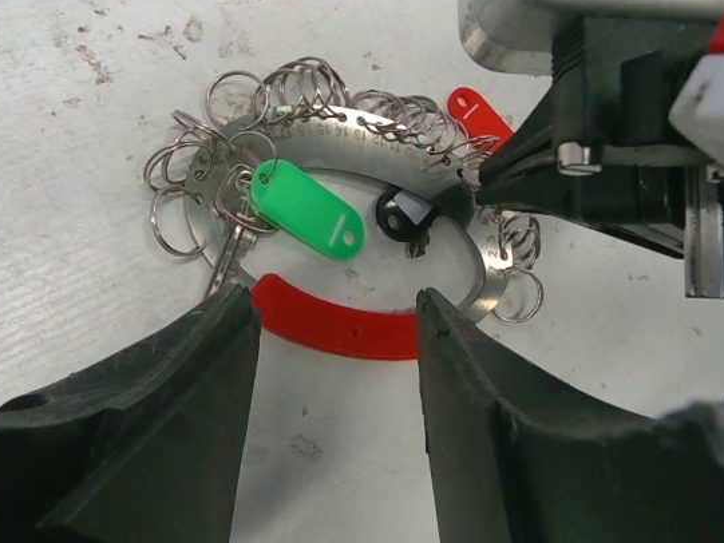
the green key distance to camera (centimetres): 20.5
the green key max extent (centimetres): 4.9
